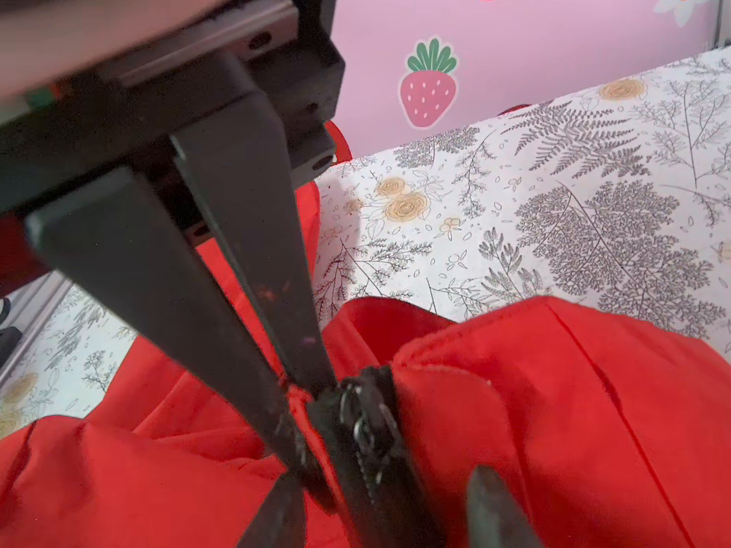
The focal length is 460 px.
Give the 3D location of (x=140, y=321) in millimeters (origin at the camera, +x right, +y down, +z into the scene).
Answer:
(-40, 8, 86)

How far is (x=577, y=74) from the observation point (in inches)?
20.68

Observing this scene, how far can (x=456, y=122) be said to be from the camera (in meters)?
0.555

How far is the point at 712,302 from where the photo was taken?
25.2 cm

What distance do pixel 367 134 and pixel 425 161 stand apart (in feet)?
0.449

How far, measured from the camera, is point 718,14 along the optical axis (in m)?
0.467

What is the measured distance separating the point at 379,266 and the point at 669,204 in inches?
8.29

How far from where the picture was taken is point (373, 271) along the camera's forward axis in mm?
361

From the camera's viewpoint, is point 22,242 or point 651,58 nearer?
point 22,242

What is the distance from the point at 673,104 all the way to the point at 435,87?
0.246 metres

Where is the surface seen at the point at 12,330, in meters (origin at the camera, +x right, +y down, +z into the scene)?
(-0.326, 0.046, 0.447)

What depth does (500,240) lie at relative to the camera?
341 millimetres

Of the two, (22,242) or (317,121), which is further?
(317,121)

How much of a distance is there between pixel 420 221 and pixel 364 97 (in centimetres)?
21.7

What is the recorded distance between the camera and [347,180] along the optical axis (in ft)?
1.550

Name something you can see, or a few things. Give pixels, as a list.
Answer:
- zipper [388, 511]

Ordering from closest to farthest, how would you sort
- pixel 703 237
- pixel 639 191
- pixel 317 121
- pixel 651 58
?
pixel 317 121, pixel 703 237, pixel 639 191, pixel 651 58

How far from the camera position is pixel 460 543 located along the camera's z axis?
0.092 meters
